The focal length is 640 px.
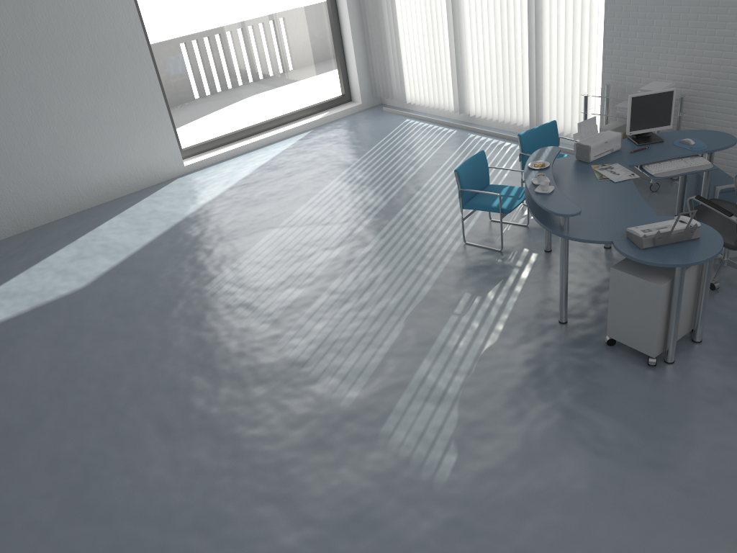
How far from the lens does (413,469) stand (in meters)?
3.62

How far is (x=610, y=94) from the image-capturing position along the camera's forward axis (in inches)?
243

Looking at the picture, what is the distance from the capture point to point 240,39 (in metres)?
8.78

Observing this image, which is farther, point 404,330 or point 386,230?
point 386,230

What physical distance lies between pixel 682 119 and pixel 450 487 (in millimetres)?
4503

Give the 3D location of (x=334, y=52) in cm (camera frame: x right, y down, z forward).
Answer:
(-52, -341, 973)

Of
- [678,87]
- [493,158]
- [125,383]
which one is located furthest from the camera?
[493,158]

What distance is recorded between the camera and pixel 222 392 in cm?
447

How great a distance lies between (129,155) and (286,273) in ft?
11.6

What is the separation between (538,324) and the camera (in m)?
4.62

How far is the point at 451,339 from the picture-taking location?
461cm

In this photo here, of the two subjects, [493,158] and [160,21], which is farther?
[160,21]

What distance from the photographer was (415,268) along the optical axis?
555 centimetres

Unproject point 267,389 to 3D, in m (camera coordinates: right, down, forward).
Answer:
(-0.70, 0.78, 4.42)

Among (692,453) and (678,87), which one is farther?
(678,87)

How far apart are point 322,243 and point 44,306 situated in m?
2.65

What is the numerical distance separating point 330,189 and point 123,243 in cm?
235

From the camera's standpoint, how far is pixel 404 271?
554 cm

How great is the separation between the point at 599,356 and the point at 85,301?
14.7 feet

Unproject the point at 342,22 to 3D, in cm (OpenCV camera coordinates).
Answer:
(-39, -377, 948)

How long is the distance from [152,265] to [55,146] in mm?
2405

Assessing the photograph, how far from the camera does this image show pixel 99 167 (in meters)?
7.90

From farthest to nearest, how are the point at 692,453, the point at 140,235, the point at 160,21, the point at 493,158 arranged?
the point at 160,21
the point at 493,158
the point at 140,235
the point at 692,453
